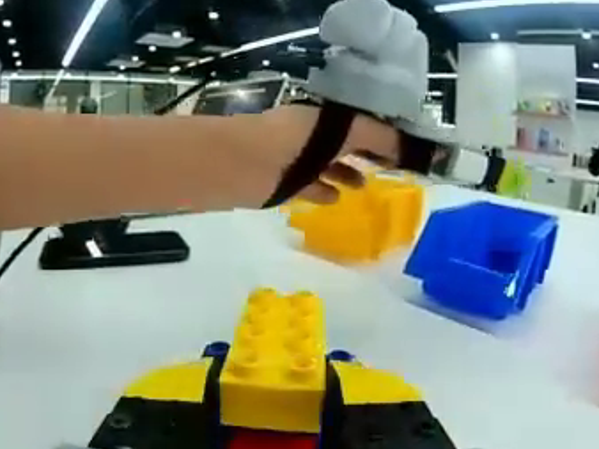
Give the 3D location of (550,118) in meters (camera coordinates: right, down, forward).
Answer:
(2.637, -1.018, 3.135)

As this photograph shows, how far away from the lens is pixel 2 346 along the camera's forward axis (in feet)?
0.625

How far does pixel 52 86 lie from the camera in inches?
181.41

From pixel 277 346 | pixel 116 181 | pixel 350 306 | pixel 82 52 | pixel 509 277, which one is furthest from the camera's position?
pixel 82 52

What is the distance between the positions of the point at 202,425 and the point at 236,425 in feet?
0.097

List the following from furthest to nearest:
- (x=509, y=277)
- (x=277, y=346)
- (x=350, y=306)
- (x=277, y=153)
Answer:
(x=350, y=306), (x=509, y=277), (x=277, y=153), (x=277, y=346)

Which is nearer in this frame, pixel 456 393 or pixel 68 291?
pixel 456 393

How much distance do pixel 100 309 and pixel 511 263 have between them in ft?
1.411

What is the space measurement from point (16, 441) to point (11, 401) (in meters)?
0.033

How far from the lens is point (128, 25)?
437.4cm

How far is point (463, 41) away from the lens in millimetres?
4560

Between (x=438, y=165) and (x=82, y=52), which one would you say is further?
(x=82, y=52)

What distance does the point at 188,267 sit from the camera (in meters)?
0.384

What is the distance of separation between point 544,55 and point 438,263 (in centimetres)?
421.6

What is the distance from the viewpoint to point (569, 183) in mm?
2461

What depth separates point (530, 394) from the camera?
0.638 ft

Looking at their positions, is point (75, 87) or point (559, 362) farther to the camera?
point (75, 87)

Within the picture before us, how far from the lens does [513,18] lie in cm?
362.1

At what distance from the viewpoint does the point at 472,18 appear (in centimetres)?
386.0

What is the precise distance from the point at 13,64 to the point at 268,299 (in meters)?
6.962

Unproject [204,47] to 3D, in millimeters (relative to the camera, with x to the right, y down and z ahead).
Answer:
(-1361, -2572, 4875)

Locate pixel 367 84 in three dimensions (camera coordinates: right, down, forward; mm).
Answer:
(42, -84, 212)

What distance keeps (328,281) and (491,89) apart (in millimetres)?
5095
